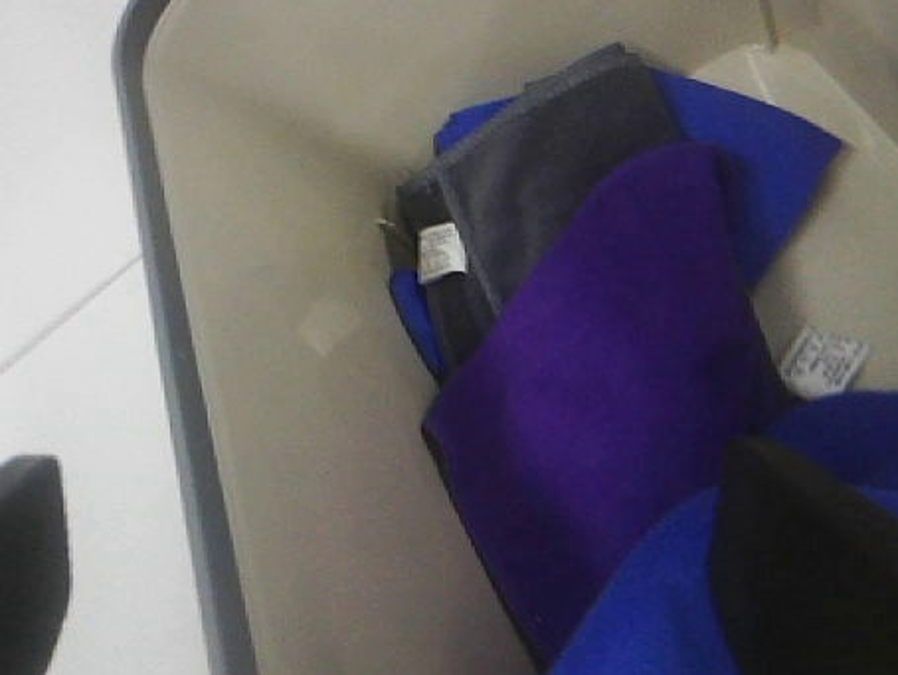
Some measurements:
- the purple cloth @ [618, 359] offset left or right of the jaws: Right: 9cm
- the beige basket @ [180, 396] sideways correction: Left: 5cm
- the white tag @ [442, 252] lateral side vs the fingertips: Right
- forward end effector travel left to the purple cloth @ [618, 359]: 21cm
